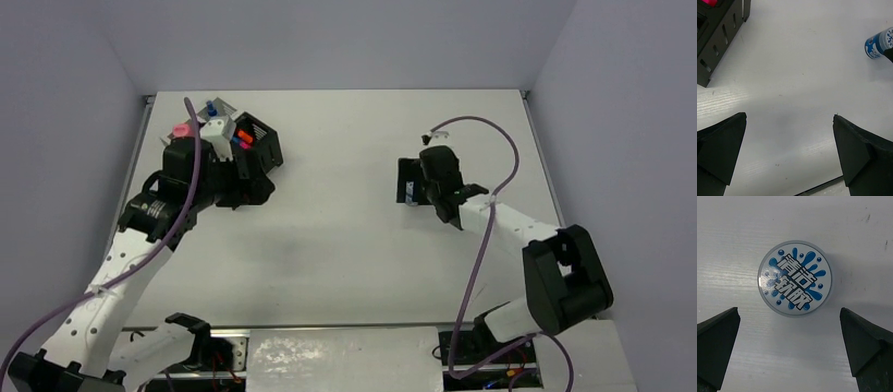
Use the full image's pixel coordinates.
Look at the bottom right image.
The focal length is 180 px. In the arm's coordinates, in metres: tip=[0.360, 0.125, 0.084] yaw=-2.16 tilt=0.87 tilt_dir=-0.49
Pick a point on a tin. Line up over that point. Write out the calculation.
Tin: pixel (795, 278)
Spot straight below the gripper: (788, 312)
Offset right in the image ≈ 0.006 m
Offset up in the image ≈ 0.028 m
Image right, in the arm's axes = (cos(yaw), sin(yaw)) = (cos(-2.16), sin(-2.16)) = (-0.556, -0.831)
Image up, in the arm's axes = (-sin(yaw), cos(yaw)) = (0.831, -0.556)
Move = offset right × image right + offset up × image up = 0.006 × (-0.556, -0.831) + 0.028 × (0.831, -0.556) = (0.020, -0.021) m
Target = tip + move = (0.360, 0.125) + (0.020, -0.021) = (0.380, 0.104) m
Distance to move = √(0.020² + (-0.021)²) = 0.029 m
Lined up before moving (within 0.02 m)? 0.029 ≥ 0.02, so no
